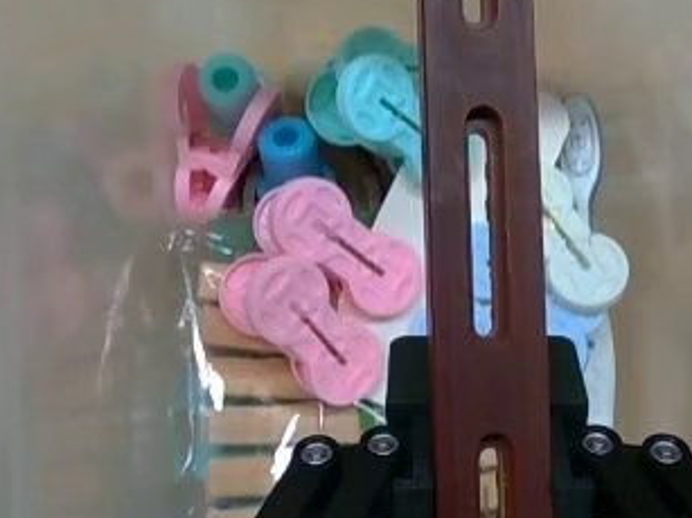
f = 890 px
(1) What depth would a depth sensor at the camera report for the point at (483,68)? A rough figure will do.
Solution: 15cm
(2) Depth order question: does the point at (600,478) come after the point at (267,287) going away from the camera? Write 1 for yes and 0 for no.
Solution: 0
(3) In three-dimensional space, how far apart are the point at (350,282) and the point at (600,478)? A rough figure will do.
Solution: 14cm
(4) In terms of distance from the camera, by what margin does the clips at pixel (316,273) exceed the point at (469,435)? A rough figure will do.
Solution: 13cm
